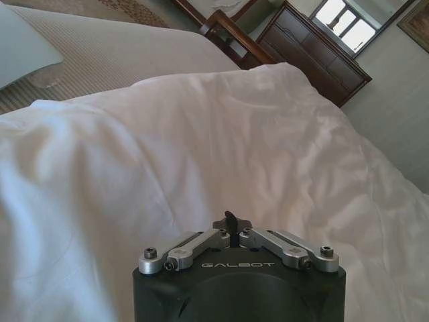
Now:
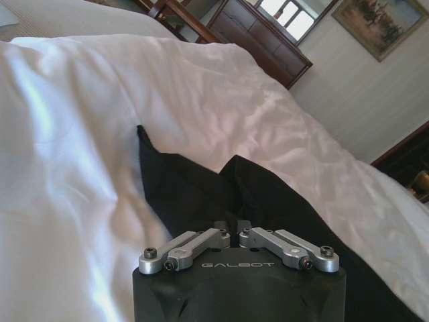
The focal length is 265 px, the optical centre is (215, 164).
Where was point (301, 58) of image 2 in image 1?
[359, 72]
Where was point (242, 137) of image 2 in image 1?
[295, 194]
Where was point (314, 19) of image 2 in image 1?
[376, 29]
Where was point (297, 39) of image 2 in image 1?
[354, 51]
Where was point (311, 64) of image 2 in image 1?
[370, 79]
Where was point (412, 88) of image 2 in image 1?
out of view
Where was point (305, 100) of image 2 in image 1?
[360, 116]
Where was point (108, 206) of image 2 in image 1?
out of view
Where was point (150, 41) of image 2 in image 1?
[191, 85]
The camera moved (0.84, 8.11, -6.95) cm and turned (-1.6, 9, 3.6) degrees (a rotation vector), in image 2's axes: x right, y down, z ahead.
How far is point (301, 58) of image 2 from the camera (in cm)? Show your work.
Same point in image 1: (359, 72)
Lens distortion: small
Without the rotation = (359, 72) rotated by (1.6, -9, -3.6) degrees = (304, 63)
Disparity in y = 63 − 58 = 5 px, too small to triangulate
Depth by eye ≈ 275.7 cm
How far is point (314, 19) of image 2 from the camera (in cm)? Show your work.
Same point in image 1: (376, 29)
Lens distortion: small
Without the rotation = (376, 29) rotated by (1.6, -9, -3.6) degrees = (317, 22)
Disparity in x = 317 − 314 = 3 px, too small to triangulate
Depth by eye ≈ 297.3 cm
